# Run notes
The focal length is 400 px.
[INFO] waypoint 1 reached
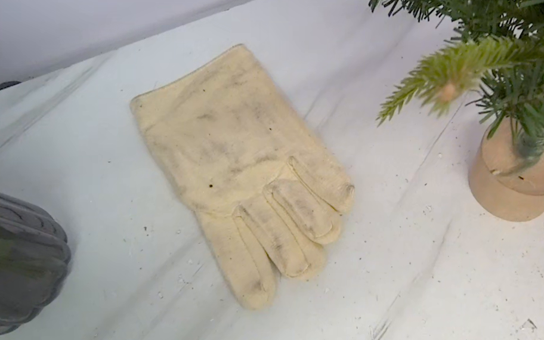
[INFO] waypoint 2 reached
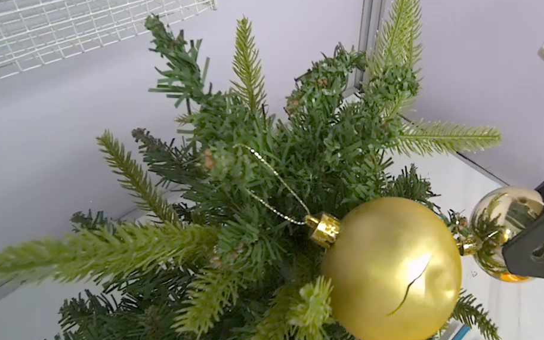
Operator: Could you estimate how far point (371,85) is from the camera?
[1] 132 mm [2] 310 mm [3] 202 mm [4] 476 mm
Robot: 3
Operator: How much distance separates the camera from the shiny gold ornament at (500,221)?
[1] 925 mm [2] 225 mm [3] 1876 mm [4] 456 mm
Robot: 2
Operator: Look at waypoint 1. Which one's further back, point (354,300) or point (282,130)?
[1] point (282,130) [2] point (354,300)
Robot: 1
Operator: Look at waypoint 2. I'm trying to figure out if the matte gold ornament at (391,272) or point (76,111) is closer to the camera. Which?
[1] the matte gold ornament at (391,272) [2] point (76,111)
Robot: 1
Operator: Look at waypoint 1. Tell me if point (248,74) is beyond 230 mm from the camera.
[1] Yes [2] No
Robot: 1
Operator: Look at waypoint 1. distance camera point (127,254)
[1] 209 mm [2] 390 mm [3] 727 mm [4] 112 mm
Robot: 2
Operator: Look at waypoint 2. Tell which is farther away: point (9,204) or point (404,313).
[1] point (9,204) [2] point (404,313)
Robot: 1
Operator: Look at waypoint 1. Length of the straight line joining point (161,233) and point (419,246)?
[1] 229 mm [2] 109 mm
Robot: 1
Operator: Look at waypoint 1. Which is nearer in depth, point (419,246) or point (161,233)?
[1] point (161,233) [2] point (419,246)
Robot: 2
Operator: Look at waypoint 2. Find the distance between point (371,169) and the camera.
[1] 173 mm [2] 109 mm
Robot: 1
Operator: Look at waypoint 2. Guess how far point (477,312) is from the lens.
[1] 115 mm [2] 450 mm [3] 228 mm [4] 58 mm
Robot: 3
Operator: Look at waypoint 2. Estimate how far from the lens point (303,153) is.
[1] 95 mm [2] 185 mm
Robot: 2
